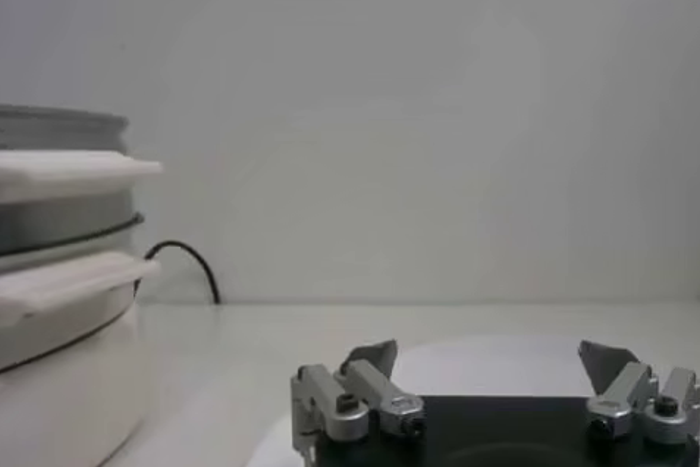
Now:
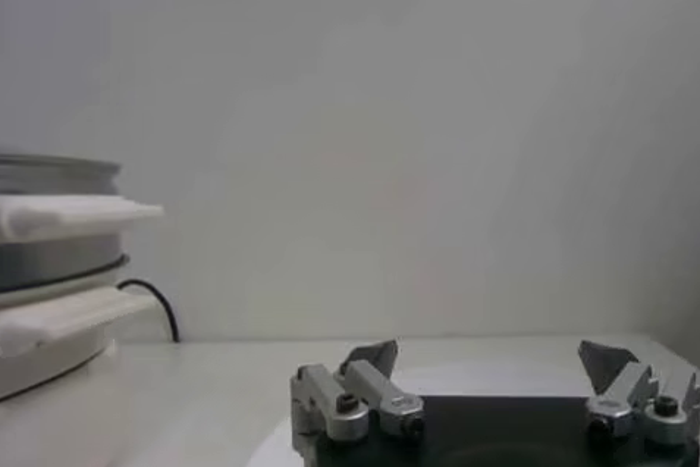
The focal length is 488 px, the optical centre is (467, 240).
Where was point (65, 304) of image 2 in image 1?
[59, 271]
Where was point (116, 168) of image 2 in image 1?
[121, 120]
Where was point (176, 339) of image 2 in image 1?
[216, 300]
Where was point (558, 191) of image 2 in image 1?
[612, 143]
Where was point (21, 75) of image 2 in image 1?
[52, 31]
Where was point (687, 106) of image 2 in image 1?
out of view
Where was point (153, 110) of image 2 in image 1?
[180, 64]
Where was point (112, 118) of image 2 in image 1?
[141, 73]
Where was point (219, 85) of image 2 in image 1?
[245, 35]
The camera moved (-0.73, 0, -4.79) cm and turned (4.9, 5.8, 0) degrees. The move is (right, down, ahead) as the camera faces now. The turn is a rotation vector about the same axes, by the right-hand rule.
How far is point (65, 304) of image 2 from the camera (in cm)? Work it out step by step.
In image 1: (59, 271)
Lens distortion: small
With the camera's turn undone = (59, 271) rotated by (-4.9, -5.8, 0) degrees = (-38, 318)
Shift in x = -38 - 65 = -103 px
Pixels from centre = -38 - 467 = -505 px
Depth = (focal length · move right - pixels from centre · move ahead) / shift = (488 · (-0.73) - (-505) · (-4.79)) / (-103) = (-356.24 - 2418.95) / (-103) = -2775.19 / (-103) = 26.9 cm
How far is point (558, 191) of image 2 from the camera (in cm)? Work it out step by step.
In image 1: (612, 143)
Lens distortion: small
With the camera's turn undone = (612, 143) rotated by (-4.9, -5.8, 0) degrees = (558, 188)
Shift in y = 188 - 191 = -3 px, too small to triangulate
Depth by eye ≈ 65.2 cm
